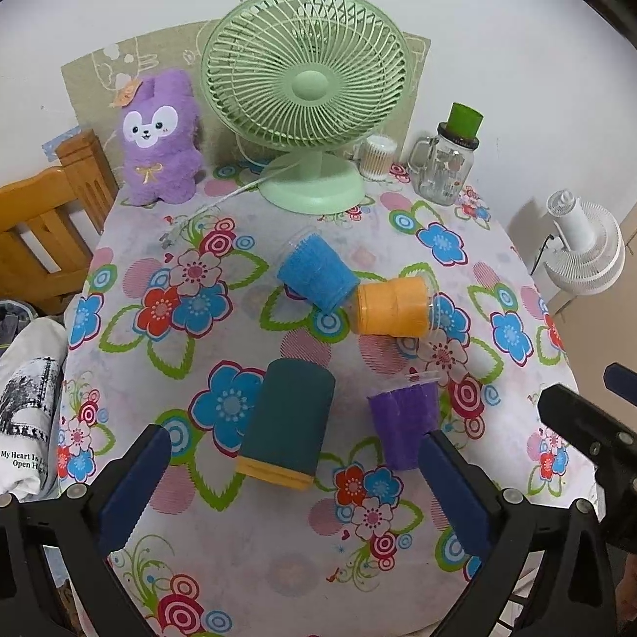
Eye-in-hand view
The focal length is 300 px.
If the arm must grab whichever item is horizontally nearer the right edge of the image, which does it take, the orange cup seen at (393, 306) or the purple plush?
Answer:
the orange cup
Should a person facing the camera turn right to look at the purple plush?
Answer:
yes
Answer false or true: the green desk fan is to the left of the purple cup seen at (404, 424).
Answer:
true
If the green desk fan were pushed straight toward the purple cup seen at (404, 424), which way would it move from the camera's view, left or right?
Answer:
right
